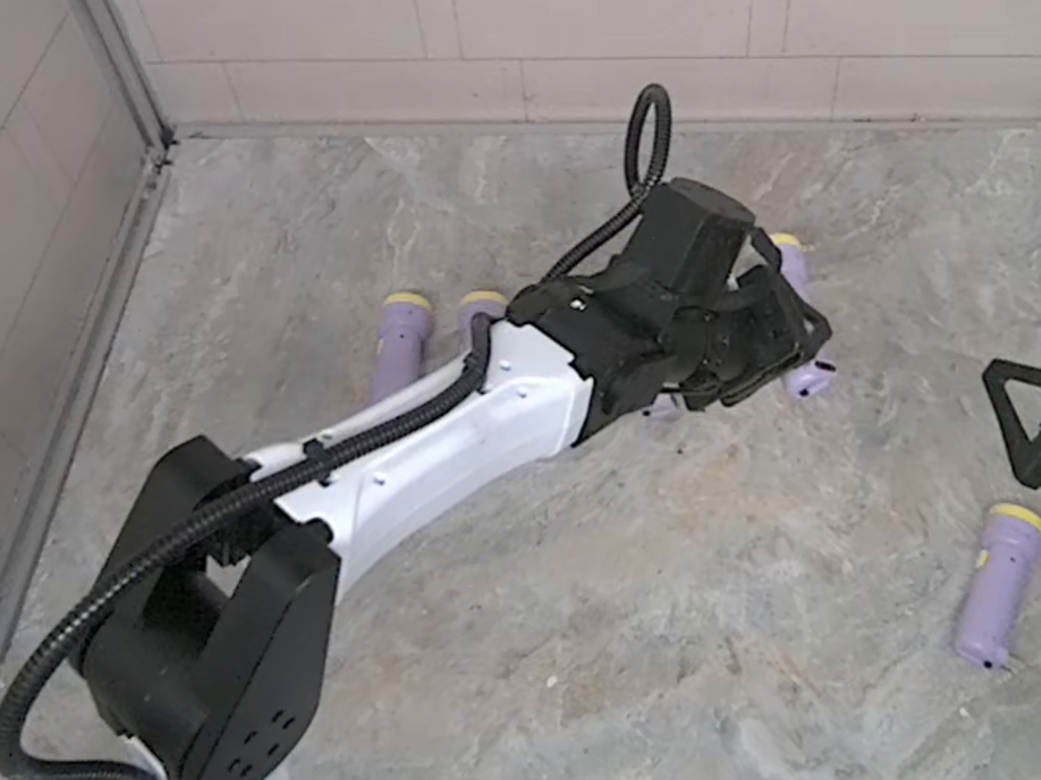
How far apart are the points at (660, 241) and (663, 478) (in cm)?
36.1
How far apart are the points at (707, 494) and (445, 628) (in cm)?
23.0
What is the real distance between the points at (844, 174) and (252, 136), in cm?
61.0
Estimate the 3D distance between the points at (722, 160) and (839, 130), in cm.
13.4
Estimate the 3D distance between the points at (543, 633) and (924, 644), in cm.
28.6
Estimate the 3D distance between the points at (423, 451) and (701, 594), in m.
0.436
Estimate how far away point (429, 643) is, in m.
0.866
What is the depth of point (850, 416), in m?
0.999
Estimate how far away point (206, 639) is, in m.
0.454
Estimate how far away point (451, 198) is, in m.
1.151
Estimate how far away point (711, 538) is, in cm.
92.4
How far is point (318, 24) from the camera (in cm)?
115.2
